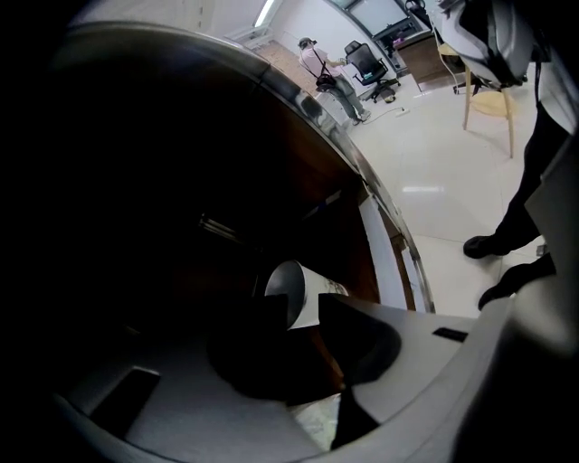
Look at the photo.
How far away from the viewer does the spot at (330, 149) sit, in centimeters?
20.6 cm
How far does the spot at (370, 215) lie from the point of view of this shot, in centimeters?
18.9 cm
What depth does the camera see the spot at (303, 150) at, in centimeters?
21.6 cm
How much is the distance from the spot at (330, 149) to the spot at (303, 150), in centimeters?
4.6 cm
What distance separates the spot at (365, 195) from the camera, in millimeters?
190 mm
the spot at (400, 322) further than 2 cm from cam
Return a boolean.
true
